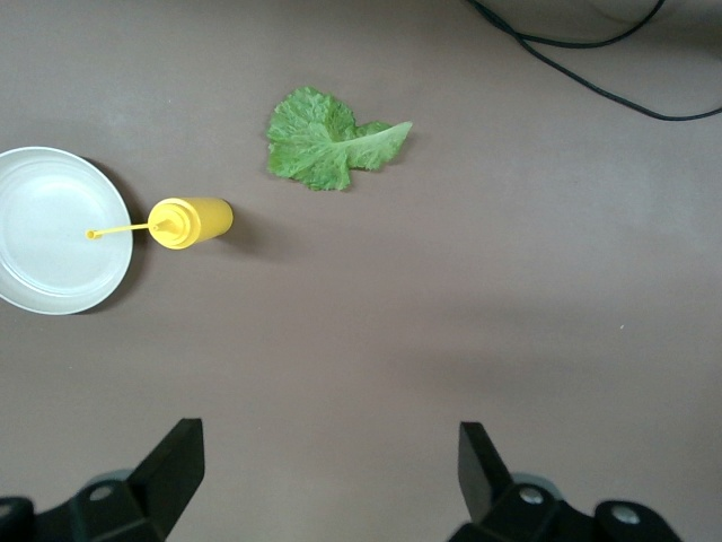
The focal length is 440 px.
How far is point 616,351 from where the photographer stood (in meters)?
0.595

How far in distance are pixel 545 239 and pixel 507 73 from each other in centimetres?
21.2

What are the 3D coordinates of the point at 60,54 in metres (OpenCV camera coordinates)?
(-0.355, -0.255, 0.506)

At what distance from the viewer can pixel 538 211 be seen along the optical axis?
559mm

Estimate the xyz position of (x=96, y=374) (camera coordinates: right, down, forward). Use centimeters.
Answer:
(-35.3, 13.4, 57.2)

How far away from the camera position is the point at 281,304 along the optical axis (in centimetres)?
56.5

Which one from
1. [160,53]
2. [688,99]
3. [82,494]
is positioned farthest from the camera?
[688,99]

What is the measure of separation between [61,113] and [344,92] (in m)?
0.339

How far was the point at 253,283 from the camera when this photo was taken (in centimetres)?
55.9

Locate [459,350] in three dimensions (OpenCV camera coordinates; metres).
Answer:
(0.128, 0.104, 0.585)

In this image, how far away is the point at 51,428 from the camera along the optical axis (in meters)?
0.581

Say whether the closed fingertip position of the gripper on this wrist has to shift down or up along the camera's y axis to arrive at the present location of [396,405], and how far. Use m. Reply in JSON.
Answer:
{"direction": "down", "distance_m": 0.122}

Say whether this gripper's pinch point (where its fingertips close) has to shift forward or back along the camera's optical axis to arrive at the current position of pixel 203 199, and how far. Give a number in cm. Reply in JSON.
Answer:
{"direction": "forward", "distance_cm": 31.2}

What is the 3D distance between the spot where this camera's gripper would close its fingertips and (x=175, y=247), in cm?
30.6

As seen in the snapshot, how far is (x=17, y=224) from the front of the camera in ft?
1.730

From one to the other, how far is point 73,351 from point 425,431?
1.577 feet

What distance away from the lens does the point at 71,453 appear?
0.589 metres

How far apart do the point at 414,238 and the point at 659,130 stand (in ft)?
1.111

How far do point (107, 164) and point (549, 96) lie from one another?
54.9cm

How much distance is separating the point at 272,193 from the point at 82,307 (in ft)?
0.891

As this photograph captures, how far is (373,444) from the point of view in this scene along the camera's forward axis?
604 millimetres

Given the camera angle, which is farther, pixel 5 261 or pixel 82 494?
pixel 5 261

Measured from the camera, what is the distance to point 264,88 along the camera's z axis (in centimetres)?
52.2

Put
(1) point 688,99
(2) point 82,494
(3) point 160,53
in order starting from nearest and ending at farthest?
1. (2) point 82,494
2. (3) point 160,53
3. (1) point 688,99

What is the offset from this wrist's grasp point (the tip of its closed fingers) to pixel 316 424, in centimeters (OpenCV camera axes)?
(-5.4, 14.6, 43.1)

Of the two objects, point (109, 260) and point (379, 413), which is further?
point (379, 413)

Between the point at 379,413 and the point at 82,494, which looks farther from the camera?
the point at 379,413
